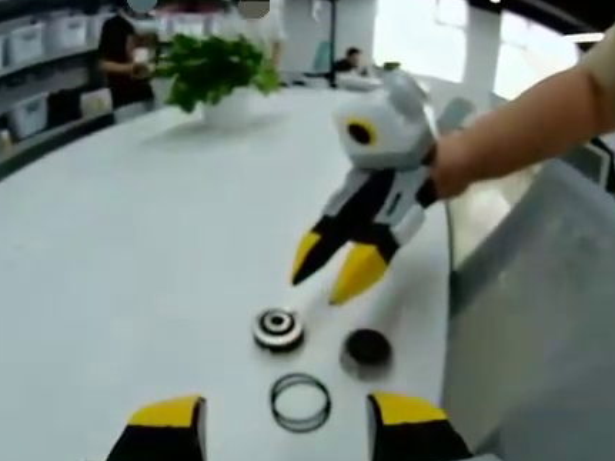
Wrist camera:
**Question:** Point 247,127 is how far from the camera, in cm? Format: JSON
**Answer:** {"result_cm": 84.2}

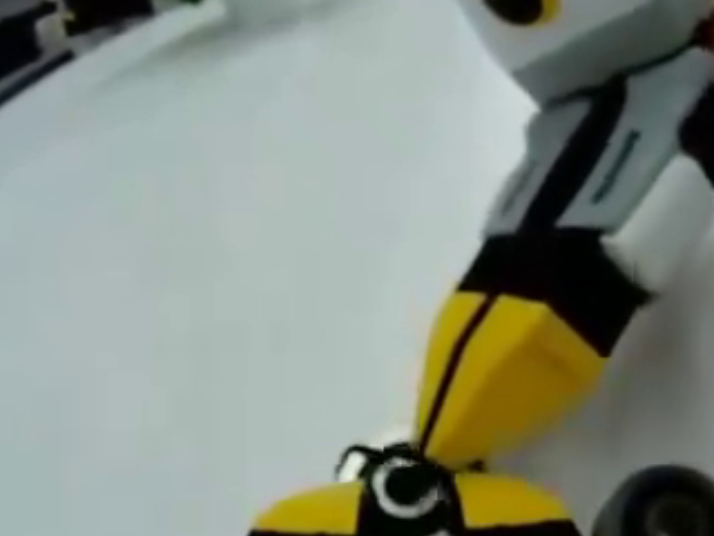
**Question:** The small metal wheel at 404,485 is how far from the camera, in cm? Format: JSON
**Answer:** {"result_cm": 11.9}

